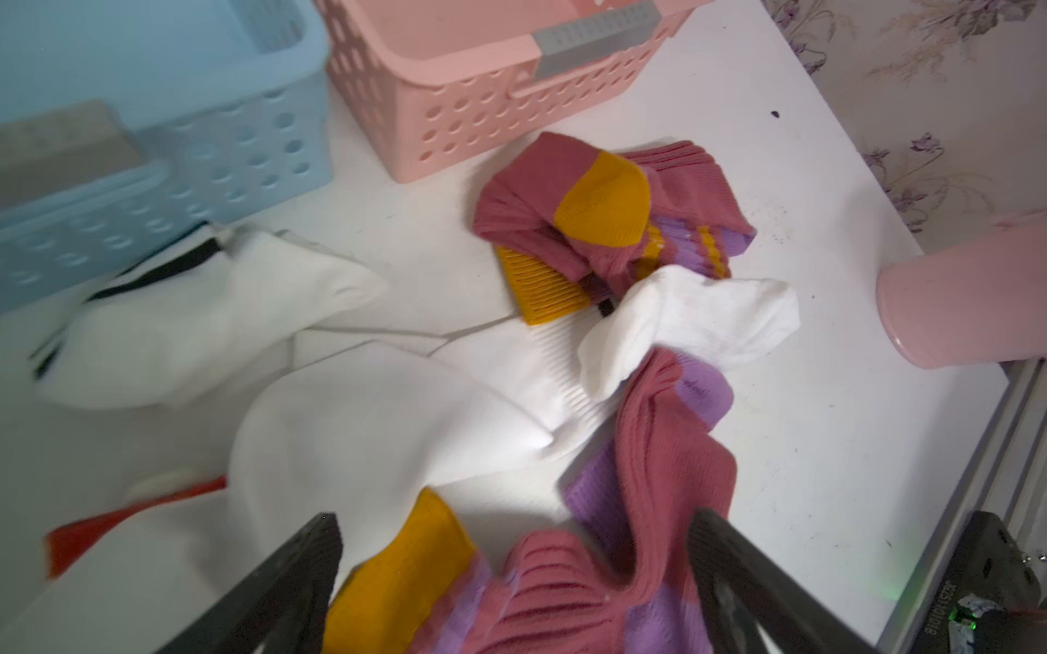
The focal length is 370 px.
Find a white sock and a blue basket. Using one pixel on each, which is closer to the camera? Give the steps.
White sock: at (725, 321), depth: about 21.0 cm
Blue basket: at (176, 46), depth: about 18.6 cm
Comparison: 18.6 < 21.0
Closer: blue basket
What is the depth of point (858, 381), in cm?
29.0
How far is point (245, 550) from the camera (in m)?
0.133
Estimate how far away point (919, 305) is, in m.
0.295
